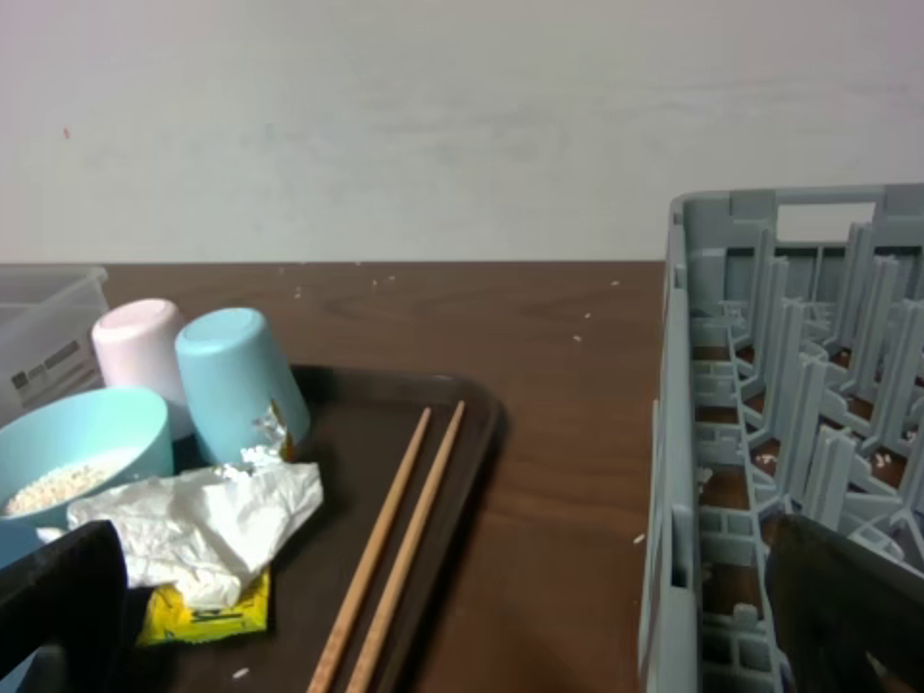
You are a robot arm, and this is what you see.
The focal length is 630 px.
Would 40 centimeters of travel straight ahead put the fingertips further forward than the light-blue cup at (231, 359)?
Options: Yes | No
Answer: Yes
In which horizontal direction must the bowl at (106, 424) be translated to be centred in the frame?
Options: left | right
Answer: right
Give the horizontal direction the light-blue cup has to move in to be centred in the image.
Options: left | right
Answer: right
Would the fingertips end up short of the bowl at (106, 424) if the gripper moved forward exactly 40 centimeters?
Options: Yes | No
Answer: No
